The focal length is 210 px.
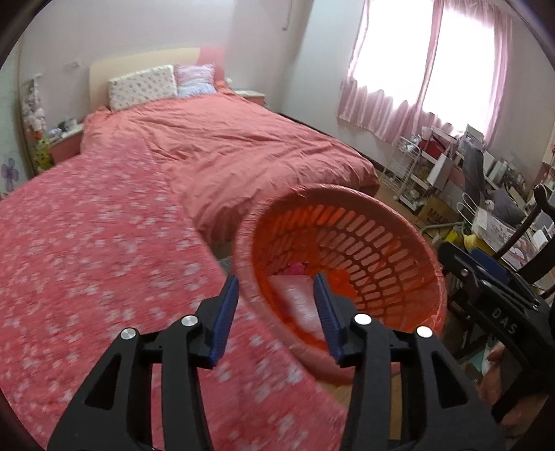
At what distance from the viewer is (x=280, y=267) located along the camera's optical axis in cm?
38.1

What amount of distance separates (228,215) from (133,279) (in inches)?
18.64

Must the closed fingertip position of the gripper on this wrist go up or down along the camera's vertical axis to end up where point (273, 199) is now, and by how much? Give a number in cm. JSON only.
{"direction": "up", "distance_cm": 7.1}

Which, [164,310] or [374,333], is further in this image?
[164,310]

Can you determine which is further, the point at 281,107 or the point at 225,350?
the point at 281,107

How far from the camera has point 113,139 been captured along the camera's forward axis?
0.91m

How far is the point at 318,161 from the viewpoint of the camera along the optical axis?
35.85 inches

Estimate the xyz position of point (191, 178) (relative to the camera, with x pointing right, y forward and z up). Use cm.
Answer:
(-29.0, 68.0, 16.6)

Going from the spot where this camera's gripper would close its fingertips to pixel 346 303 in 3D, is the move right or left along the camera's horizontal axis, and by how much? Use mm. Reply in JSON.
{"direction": "right", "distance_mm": 32}

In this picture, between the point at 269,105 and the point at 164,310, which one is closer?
the point at 164,310

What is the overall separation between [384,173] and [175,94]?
7.528ft

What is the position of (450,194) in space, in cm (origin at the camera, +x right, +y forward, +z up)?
(141.1, 129.2, 26.1)

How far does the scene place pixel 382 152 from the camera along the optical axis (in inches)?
83.22

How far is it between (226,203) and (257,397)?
0.57 metres

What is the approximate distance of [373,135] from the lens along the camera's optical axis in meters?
2.10

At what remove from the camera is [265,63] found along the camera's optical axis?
2.25 m

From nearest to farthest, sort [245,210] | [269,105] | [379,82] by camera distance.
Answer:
[245,210]
[379,82]
[269,105]

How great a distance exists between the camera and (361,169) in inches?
41.16

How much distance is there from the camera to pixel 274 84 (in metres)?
2.57

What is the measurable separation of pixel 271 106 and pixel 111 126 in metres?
2.33

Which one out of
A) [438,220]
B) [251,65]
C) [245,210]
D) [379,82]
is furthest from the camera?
[251,65]

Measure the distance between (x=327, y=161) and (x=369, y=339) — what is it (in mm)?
968

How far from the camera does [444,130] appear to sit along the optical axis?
1.43 meters

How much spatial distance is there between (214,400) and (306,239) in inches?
11.99

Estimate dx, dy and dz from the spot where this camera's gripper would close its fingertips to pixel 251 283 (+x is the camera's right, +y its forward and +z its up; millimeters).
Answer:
(-22, 58, -16)

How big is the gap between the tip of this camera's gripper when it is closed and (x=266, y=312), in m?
0.05

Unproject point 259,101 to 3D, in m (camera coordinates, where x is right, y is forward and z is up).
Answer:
(-0.200, 2.211, 1.478)
